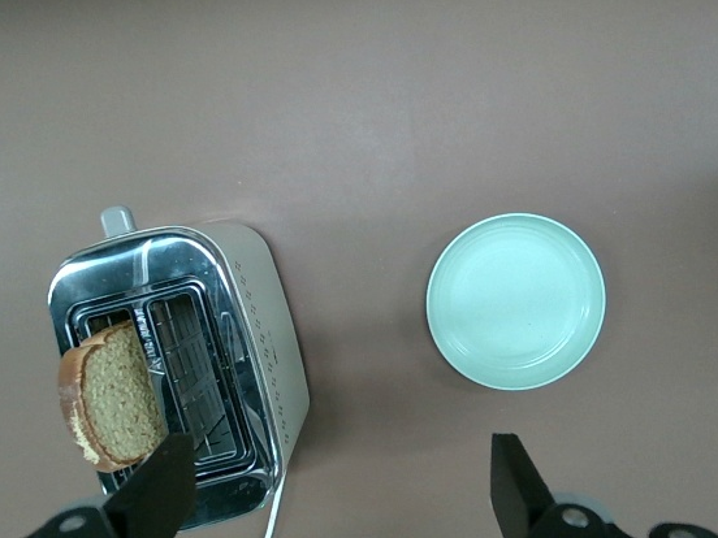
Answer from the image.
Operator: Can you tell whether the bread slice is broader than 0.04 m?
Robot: yes
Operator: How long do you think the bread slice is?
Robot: 0.101 m
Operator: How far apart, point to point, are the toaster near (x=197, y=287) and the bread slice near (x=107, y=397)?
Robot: 0.104 m
